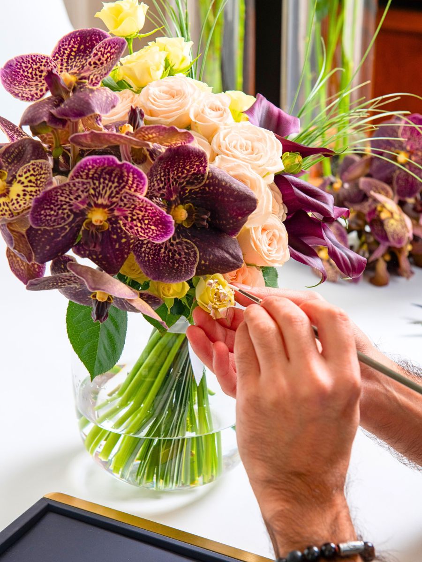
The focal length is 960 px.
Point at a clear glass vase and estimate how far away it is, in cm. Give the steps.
Position in the image: (157, 416)
Endpoints: (74, 357), (222, 471)
Size in the image = √((222 - 74)² + (471 - 357)²) = 187 px
Physical size ≈ 18.8 cm
Distance from the camera = focal length · physical size / size in the image = 960 · 18.8 / 187 = 96.5 cm
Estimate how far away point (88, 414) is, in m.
0.97
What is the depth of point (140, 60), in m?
0.84
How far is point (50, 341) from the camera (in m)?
1.28
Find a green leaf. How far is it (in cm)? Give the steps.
Position in the image: (96, 337)
Endpoints: (71, 300), (112, 367)
Size in the image = √((112 - 71)² + (367 - 300)²) = 79 px
Physical size ≈ 7.3 cm
Distance from the camera = focal length · physical size / size in the image = 960 · 7.3 / 79 = 88.7 cm
